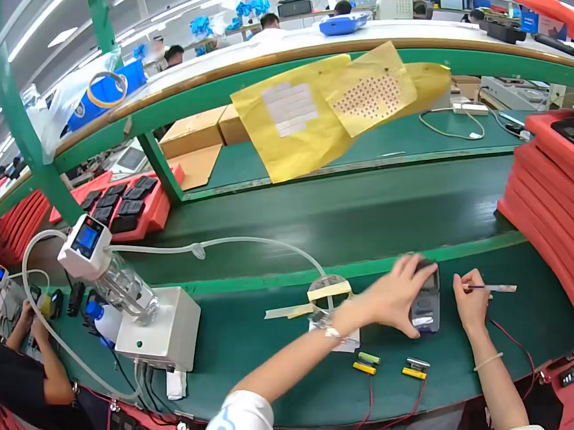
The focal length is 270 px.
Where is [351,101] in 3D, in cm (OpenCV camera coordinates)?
(8.3, -15.4, 33.7)

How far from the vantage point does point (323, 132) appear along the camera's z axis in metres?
0.372

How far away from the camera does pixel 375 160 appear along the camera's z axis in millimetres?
816

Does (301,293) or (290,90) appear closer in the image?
(290,90)

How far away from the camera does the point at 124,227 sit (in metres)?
0.780

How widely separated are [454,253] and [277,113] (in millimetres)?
425

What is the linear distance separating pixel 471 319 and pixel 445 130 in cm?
76.2

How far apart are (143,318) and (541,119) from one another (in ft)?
2.840

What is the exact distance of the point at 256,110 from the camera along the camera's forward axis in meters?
0.355

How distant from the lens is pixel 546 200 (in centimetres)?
36.3

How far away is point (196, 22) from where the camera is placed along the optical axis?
231.4cm

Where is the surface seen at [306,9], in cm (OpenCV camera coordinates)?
(10.5, -216.8, 227.4)

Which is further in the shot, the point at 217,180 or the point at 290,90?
the point at 217,180

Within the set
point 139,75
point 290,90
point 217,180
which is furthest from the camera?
point 217,180

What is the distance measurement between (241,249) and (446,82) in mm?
1391

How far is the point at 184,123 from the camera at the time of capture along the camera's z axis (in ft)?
3.665

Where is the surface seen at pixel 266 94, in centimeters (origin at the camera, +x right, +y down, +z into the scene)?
(-3.1, -15.9, 33.7)

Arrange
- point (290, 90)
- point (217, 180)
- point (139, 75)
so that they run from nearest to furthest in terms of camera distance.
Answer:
point (290, 90)
point (139, 75)
point (217, 180)

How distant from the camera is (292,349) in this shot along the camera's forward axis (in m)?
0.338

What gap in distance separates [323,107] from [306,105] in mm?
23

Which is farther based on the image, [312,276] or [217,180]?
[217,180]

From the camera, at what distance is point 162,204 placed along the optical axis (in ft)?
2.805

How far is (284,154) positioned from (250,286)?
336 mm
